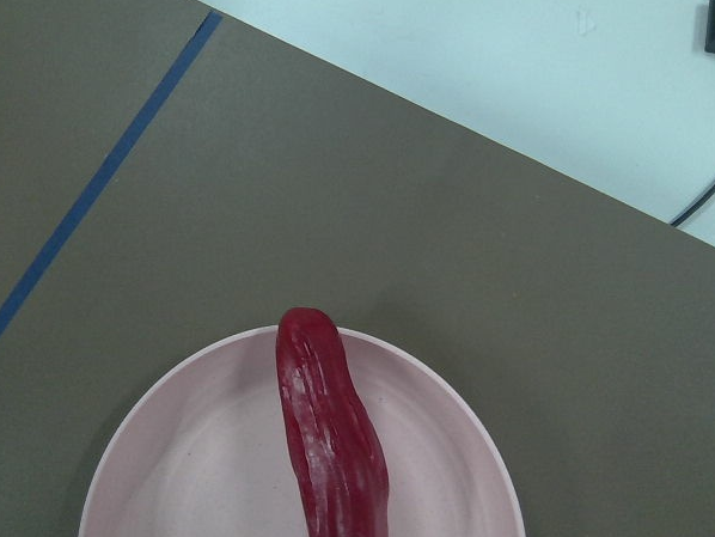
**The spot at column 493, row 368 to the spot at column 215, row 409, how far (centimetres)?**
~14.2 cm

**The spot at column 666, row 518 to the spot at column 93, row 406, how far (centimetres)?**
~29.0 cm

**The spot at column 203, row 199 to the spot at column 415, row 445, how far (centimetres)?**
~17.8 cm

